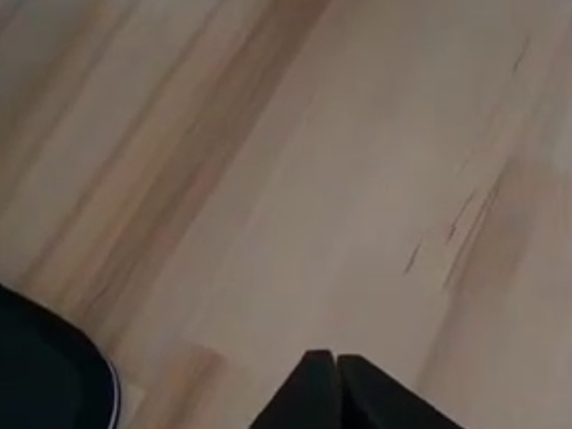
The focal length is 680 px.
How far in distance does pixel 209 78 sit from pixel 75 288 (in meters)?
0.120

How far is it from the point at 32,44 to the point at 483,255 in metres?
0.243

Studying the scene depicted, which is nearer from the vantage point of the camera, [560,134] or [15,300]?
[15,300]

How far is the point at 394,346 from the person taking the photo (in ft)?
0.872

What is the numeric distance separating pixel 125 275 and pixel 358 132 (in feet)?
0.404

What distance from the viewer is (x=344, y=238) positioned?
289 mm

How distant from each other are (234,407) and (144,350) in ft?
0.143

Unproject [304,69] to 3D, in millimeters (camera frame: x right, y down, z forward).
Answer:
(9, -69, 331)

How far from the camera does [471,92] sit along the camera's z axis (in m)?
0.321

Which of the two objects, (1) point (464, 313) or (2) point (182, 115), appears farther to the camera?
(2) point (182, 115)

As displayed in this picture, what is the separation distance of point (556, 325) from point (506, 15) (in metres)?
0.160

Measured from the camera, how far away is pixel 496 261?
0.281 metres

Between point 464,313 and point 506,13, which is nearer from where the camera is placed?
point 464,313

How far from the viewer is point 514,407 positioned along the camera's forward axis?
253 millimetres

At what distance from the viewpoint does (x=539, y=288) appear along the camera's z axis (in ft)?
0.903

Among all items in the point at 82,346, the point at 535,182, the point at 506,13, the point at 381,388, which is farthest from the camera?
the point at 506,13

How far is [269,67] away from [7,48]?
0.439 feet

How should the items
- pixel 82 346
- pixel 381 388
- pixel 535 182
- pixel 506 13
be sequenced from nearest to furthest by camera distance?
1. pixel 381 388
2. pixel 82 346
3. pixel 535 182
4. pixel 506 13

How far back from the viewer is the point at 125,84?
13.05 inches

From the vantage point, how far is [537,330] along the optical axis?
267 millimetres

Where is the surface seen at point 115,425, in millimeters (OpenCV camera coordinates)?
(-66, 82, 254)

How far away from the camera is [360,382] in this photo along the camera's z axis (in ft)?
0.303

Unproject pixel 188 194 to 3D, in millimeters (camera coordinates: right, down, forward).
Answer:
(-44, -8, 302)
